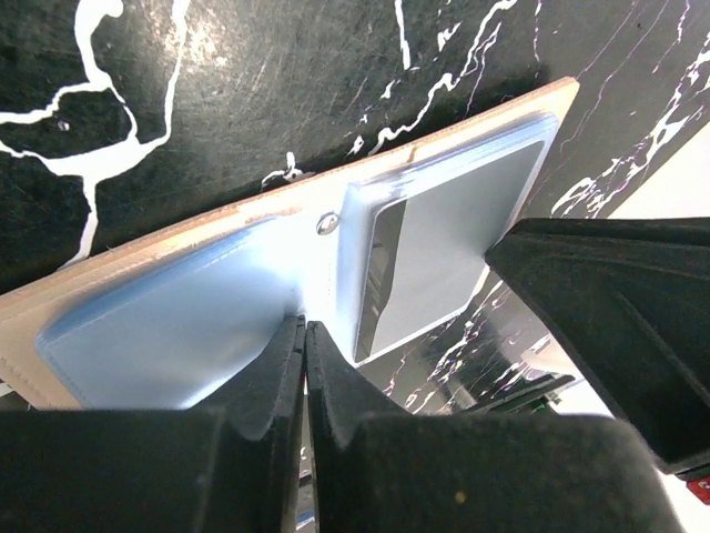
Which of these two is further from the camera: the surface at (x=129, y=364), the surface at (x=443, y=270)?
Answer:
the surface at (x=443, y=270)
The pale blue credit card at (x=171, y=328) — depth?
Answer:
approximately 10.6 centimetres
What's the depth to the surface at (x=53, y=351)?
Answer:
approximately 8.9 centimetres
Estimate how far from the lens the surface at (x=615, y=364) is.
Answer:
approximately 15.1 centimetres
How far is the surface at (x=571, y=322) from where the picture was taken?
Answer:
approximately 15.7 centimetres
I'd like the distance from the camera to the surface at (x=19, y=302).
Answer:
approximately 8.2 centimetres
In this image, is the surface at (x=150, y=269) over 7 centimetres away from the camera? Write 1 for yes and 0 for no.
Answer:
1
